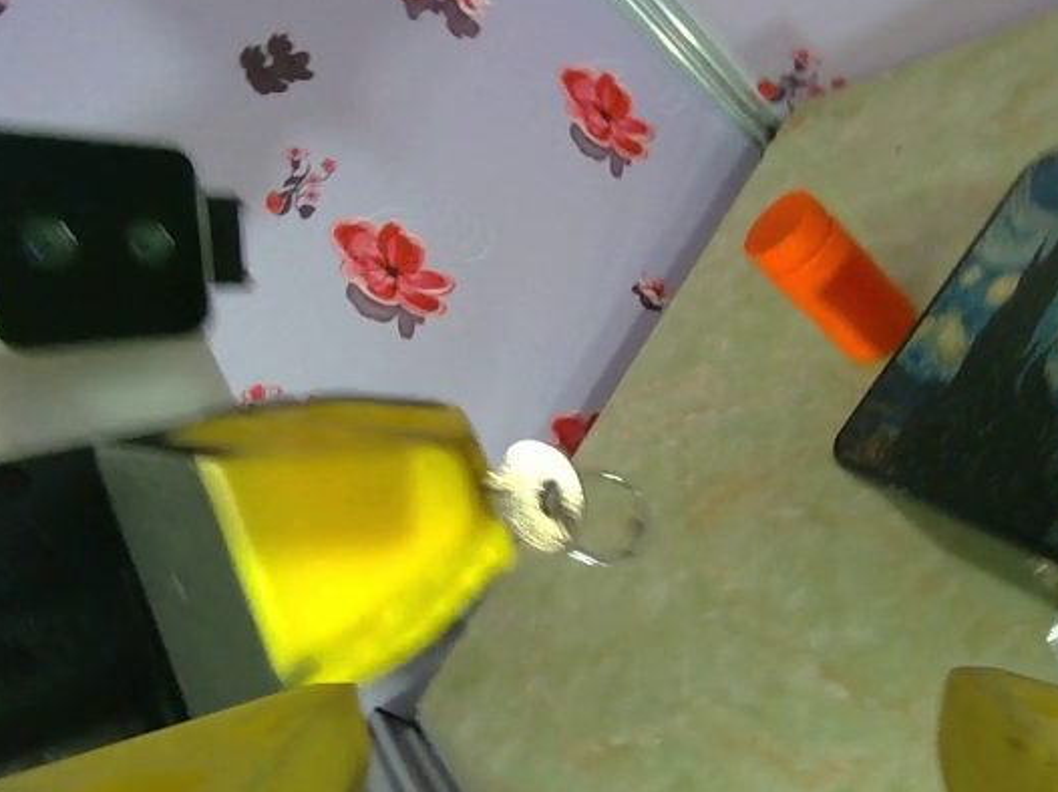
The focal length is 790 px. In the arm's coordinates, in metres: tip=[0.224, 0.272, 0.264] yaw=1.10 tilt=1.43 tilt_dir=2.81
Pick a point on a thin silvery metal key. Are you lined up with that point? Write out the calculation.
Thin silvery metal key: pixel (532, 495)
Where the gripper would land, going straight down: below the image
Gap right in the image ≈ -0.008 m
Gap up in the image ≈ 0.034 m
Image right, in the arm's axes = (cos(yaw), sin(yaw)) = (cos(1.10), sin(1.10)) = (0.454, 0.891)
Image up, in the arm's axes = (-sin(yaw), cos(yaw)) = (-0.891, 0.454)
Move = gap right × image right + gap up × image up = -0.008 × (0.454, 0.891) + 0.034 × (-0.891, 0.454) = (-0.034, 0.008) m
New position = tip + move = (0.224, 0.272) + (-0.034, 0.008) = (0.190, 0.280) m
Distance to move = √((-0.034)² + 0.008²) = 0.035 m
Lined up (within 0.02 m)? 0.035 ≥ 0.02, so no
